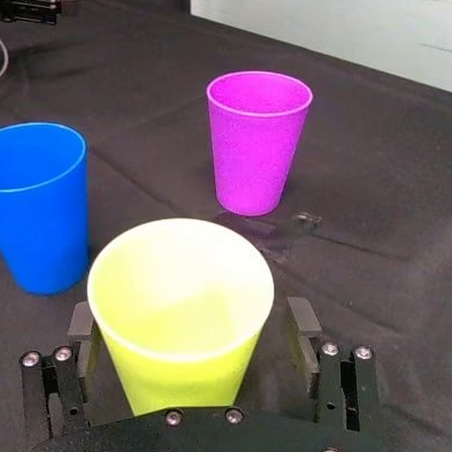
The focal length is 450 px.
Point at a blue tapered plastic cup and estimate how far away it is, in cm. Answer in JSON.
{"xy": [22, 171], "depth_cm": 26.1}
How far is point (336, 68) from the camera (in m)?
0.51
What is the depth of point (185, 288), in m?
0.19
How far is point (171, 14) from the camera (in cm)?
69.6
